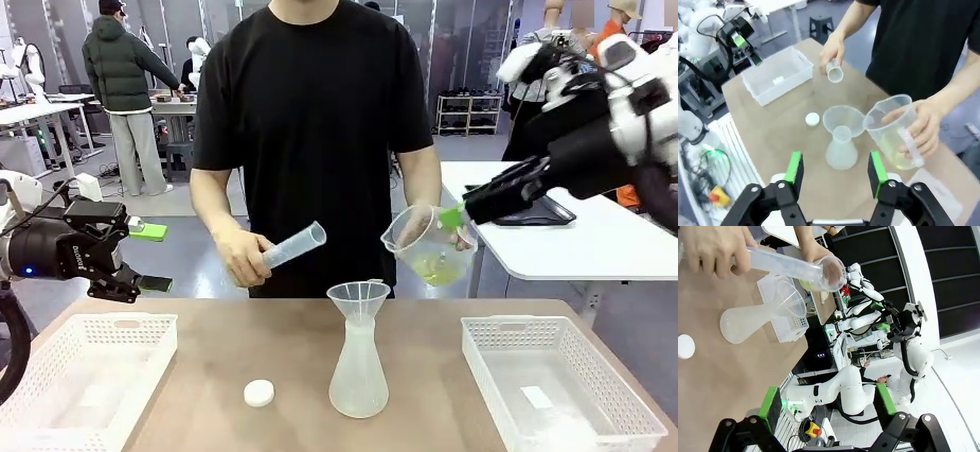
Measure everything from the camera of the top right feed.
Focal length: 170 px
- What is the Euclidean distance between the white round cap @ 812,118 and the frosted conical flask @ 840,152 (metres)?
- 0.203 metres
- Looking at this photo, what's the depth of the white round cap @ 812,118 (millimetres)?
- 631 millimetres
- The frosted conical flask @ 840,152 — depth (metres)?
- 0.477 metres
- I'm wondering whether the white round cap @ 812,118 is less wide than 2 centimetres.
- no
